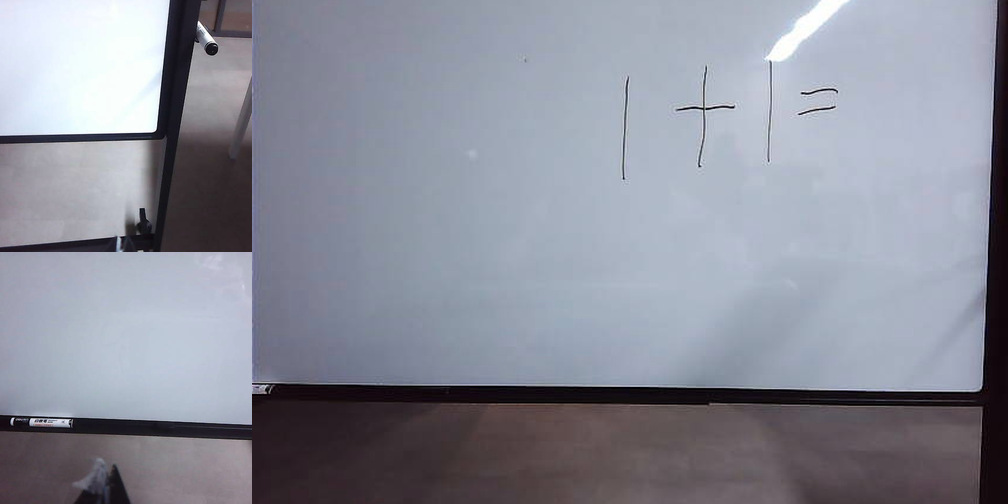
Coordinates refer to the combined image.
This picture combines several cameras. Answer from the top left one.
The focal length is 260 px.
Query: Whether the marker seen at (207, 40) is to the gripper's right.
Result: yes
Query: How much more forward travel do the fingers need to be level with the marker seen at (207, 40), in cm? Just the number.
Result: 28.8
